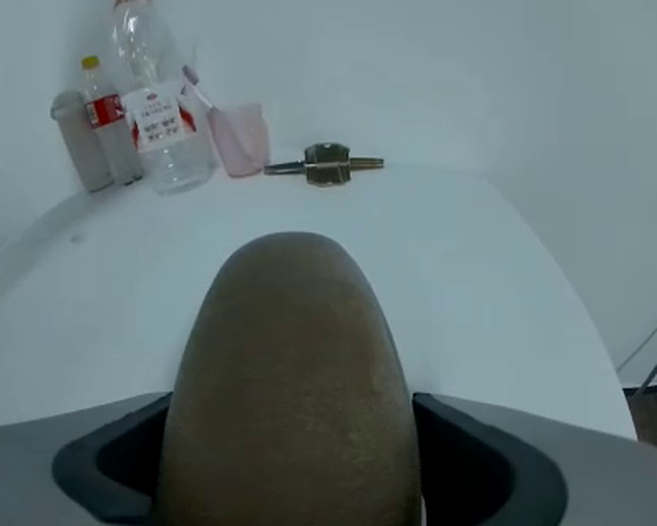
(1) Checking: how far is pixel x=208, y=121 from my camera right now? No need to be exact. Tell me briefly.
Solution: About 31 centimeters from the camera.
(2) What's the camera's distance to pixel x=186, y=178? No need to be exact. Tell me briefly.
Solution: 32 centimeters or so.
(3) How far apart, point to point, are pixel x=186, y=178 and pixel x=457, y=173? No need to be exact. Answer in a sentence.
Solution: That's roughly 41 centimeters.
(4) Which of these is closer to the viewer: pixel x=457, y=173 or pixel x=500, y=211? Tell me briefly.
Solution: Going with pixel x=500, y=211.
